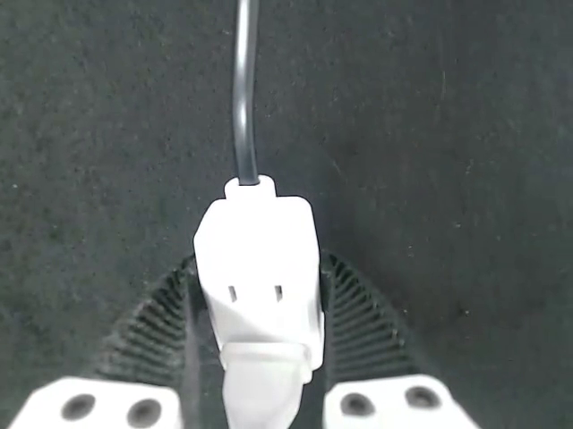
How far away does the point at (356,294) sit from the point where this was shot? 4.1 in.
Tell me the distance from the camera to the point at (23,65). It's roughly 4.8 in from the lens.
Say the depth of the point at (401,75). Estimated at 5.5 in.
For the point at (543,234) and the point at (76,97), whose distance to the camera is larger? I'd go with the point at (543,234).
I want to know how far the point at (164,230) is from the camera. Roughly 5.2 in.
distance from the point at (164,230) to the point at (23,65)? Roughly 2.5 in in a straight line.
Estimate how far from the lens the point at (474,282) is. About 6.0 in from the camera.
